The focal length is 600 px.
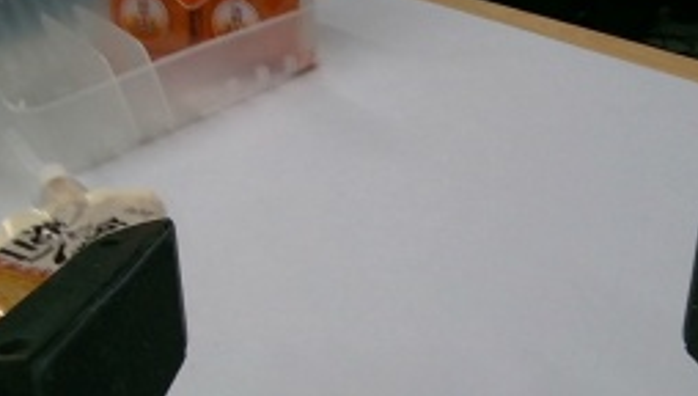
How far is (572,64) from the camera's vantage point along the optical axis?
0.43m

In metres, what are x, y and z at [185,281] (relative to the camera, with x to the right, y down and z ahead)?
(-0.079, 0.041, 0.295)

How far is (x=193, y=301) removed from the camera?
0.28 metres

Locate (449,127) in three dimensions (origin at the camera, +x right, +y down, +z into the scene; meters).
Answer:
(0.065, -0.045, 0.380)

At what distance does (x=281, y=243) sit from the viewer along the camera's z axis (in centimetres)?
30.9

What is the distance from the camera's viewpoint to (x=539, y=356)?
234 mm

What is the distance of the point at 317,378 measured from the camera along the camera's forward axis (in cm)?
24.0

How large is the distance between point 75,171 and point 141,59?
8.3cm

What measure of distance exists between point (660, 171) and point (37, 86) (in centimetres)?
44.1

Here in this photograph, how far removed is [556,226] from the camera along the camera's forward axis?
11.57 inches

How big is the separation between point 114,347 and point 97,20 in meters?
0.41

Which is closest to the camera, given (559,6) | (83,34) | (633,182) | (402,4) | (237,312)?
(237,312)

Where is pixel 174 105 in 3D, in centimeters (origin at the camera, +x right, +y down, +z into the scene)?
(-11.6, -6.2, 40.7)

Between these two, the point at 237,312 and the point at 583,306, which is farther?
the point at 237,312

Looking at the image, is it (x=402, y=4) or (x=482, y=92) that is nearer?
(x=482, y=92)

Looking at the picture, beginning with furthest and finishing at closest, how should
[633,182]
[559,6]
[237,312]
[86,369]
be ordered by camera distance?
[559,6] → [633,182] → [237,312] → [86,369]

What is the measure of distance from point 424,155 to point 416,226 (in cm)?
6.7

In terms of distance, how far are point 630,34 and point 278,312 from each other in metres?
1.93

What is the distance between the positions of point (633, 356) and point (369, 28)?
0.38 metres

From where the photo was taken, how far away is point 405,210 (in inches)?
12.56

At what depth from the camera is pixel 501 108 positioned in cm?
39.2

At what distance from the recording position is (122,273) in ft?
0.25
